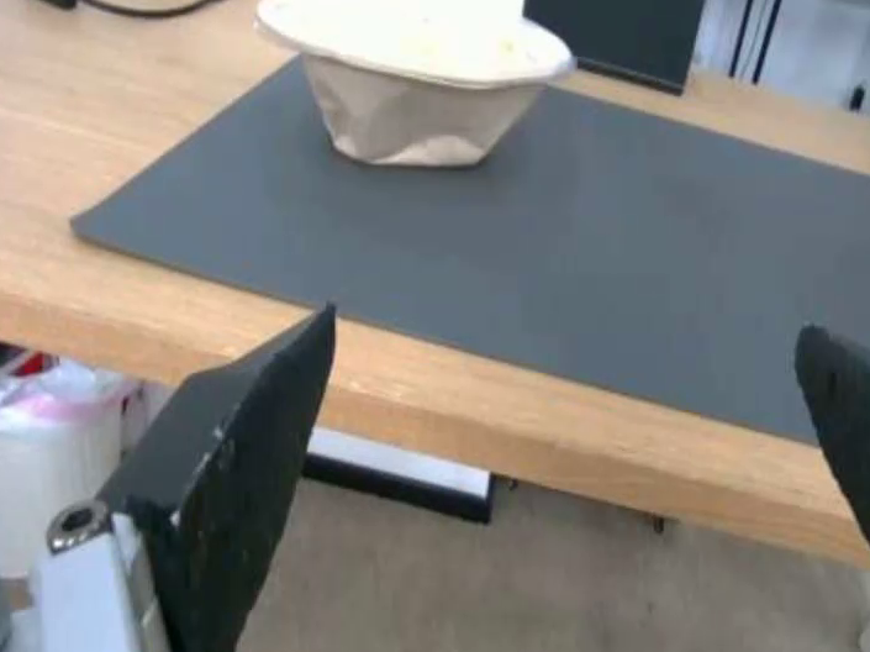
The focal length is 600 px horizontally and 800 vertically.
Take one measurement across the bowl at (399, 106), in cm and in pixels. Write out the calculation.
True size ≈ 12.1 cm
Edges: (387, 163), (423, 3)
Size in pixels = √((423 − 387)² + (163 − 3)²) = 164 px
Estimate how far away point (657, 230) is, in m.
0.424
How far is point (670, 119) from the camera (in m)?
0.607
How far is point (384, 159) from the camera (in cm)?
39.9
